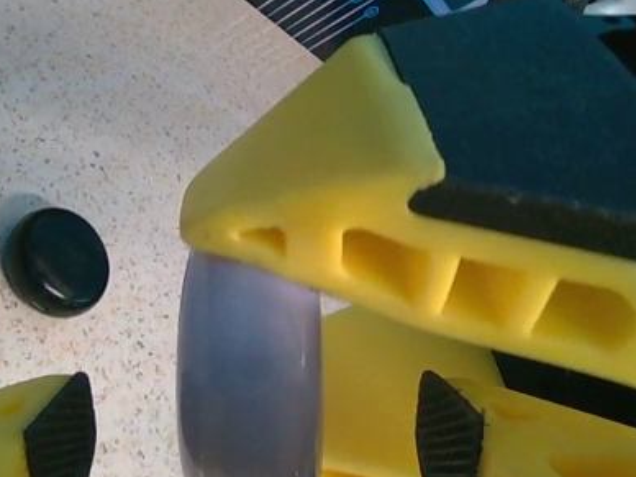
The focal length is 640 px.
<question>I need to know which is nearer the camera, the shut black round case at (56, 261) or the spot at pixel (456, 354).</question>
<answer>The spot at pixel (456, 354).</answer>
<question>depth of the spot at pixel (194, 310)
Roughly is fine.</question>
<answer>9 centimeters.</answer>
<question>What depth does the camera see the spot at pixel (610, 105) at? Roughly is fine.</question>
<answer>8 centimeters.</answer>
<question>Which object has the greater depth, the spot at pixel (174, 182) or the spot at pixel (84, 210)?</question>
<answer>The spot at pixel (174, 182).</answer>
